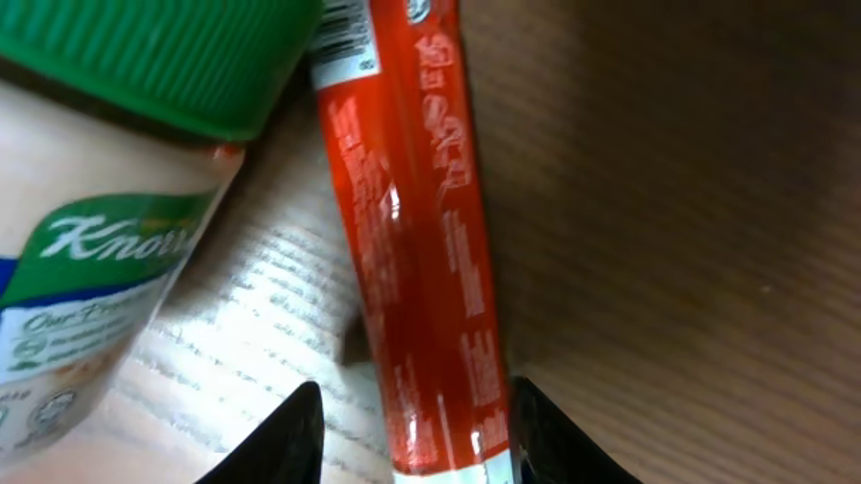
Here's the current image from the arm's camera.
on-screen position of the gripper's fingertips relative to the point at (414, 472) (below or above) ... above
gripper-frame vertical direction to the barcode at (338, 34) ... up
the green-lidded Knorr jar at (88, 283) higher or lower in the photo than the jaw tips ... higher
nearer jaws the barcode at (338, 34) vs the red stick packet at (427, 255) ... red stick packet
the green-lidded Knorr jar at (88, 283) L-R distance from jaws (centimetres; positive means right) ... -3.8
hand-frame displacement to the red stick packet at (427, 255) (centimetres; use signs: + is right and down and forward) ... 0.4, -3.2, 1.2
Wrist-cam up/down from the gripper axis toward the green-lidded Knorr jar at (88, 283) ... up
